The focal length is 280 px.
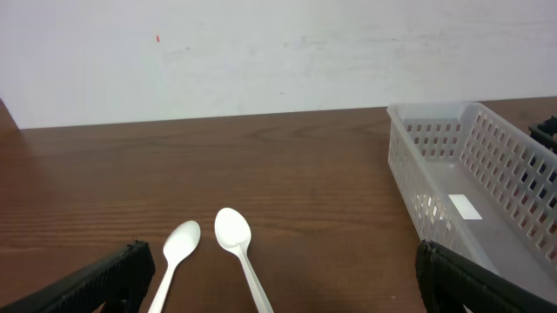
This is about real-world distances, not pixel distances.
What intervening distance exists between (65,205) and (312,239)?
0.339m

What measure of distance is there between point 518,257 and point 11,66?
863 millimetres

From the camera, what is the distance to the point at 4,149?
535 millimetres

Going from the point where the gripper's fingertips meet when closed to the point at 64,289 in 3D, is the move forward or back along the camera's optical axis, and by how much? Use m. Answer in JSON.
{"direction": "back", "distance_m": 0.034}

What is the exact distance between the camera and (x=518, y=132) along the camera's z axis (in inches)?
12.43

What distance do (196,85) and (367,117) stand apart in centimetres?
36.0

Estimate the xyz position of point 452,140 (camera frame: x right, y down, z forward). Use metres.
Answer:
(0.253, -0.025, 0.416)

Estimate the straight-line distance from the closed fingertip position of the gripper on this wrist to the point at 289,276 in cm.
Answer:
20.1

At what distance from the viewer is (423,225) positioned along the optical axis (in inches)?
11.70

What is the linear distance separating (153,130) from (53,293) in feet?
1.855

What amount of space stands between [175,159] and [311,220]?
0.263 meters

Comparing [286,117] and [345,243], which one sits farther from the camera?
[286,117]

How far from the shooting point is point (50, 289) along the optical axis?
6.1 centimetres

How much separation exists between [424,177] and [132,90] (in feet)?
1.871

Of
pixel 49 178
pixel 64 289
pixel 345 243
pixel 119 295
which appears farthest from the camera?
pixel 49 178

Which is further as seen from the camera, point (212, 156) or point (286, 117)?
point (286, 117)

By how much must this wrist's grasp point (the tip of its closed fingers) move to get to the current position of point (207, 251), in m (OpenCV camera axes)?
(-0.079, 0.070, 0.213)

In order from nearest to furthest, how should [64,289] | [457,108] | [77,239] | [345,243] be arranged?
[64,289]
[345,243]
[77,239]
[457,108]

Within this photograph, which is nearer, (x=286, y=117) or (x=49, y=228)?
(x=49, y=228)

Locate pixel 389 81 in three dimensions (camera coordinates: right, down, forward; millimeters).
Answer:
(228, -160, 592)

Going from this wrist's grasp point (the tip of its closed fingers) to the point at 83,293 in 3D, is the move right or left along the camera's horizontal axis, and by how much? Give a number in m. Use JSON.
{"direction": "left", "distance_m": 0.045}

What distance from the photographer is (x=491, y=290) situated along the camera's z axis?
0.201ft

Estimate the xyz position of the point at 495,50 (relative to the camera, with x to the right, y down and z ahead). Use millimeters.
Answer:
(435, -216, 566)

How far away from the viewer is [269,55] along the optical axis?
55.5 cm

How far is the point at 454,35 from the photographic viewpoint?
54.5cm

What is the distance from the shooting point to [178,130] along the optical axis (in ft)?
1.876

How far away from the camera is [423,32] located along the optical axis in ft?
1.776
